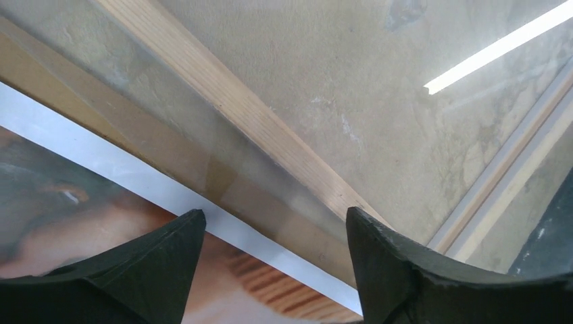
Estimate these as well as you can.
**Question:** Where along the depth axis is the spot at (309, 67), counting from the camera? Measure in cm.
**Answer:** Close to 16.6 centimeters.

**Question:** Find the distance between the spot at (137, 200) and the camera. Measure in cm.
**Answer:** Close to 14.4 centimeters.

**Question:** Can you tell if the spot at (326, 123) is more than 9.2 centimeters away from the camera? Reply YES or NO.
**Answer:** YES

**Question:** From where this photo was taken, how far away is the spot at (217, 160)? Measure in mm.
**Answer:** The depth is 158 millimeters.

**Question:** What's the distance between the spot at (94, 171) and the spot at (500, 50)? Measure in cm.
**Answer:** I get 27.6 centimeters.

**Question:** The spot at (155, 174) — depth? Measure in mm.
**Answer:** Depth: 145 millimeters.

